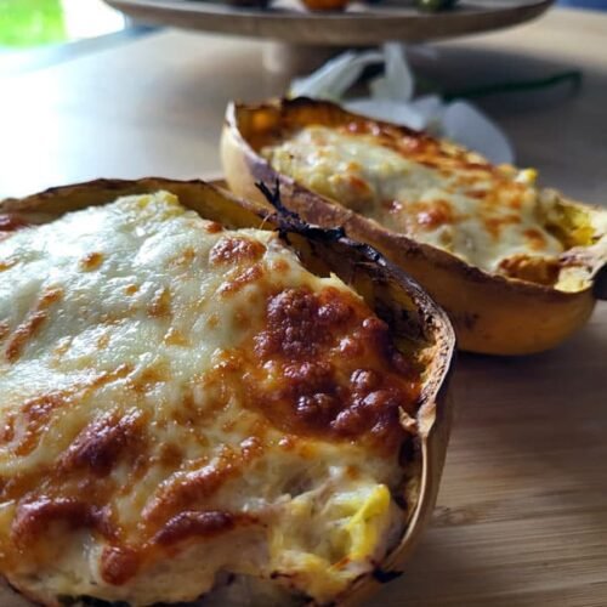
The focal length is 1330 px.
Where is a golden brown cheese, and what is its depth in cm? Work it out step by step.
Pixel: (426, 193)
Edge pixels: (271, 145), (562, 247)
Span in pixels = √((562 − 271)² + (247 − 145)²) = 308 px
Actual span ≈ 12.5 cm
Distance from the camera = focal length × actual span ÷ span in pixels = 1330 × 12.5 ÷ 308 = 54.0 cm
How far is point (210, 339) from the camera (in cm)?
42.0
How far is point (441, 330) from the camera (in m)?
0.428
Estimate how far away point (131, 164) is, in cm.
71.7
